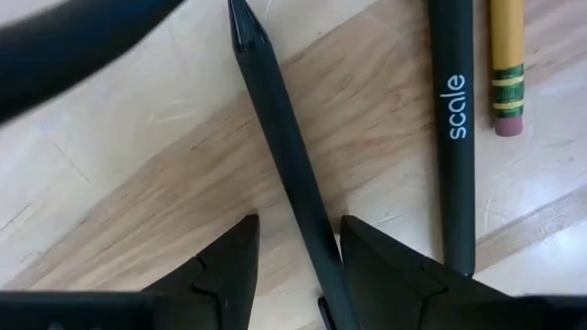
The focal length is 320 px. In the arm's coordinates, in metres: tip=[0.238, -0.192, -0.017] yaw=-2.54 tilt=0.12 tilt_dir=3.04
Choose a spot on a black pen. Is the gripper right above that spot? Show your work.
Black pen: pixel (290, 173)
Going straight down, the gripper lands at: (301, 232)
Offset right in the picture ≈ -0.005 m
Offset up in the picture ≈ 0.024 m
Picture right, in the arm's axes = (cos(yaw), sin(yaw)) = (cos(-2.54), sin(-2.54)) = (-0.824, -0.566)
Picture up, in the arm's axes = (-sin(yaw), cos(yaw)) = (0.566, -0.824)
Move = offset right · picture right + offset up · picture up = -0.005 · (-0.824, -0.566) + 0.024 · (0.566, -0.824) = (0.018, -0.017) m
Target = tip + move = (0.238, -0.192) + (0.018, -0.017) = (0.256, -0.209) m
Length of the move = √(0.018² + (-0.017)²) = 0.025 m
Lined up (within 0.02 m)? 0.025 ≥ 0.02, so no
